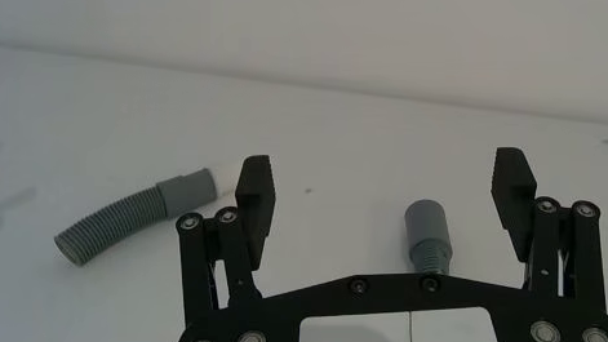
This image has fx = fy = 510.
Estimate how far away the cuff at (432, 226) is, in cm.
31.9
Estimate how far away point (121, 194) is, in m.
0.364
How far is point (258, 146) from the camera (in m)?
0.416
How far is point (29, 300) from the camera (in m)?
0.290
